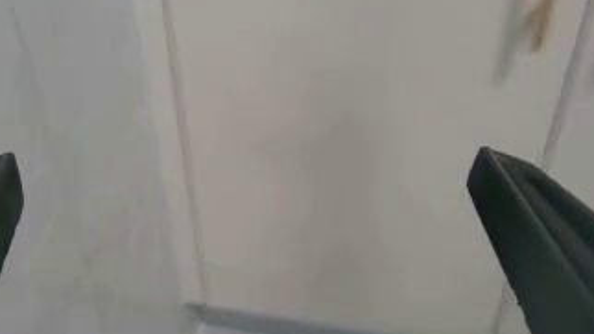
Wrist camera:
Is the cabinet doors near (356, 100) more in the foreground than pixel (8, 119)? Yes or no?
no
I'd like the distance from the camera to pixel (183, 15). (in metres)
0.662 metres.
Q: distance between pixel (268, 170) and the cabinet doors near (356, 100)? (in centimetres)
Somewhere around 14.9 centimetres.
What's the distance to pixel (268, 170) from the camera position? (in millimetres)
761 millimetres.
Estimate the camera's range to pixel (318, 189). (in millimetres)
Maybe 762 millimetres.
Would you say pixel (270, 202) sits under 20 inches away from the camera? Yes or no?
no
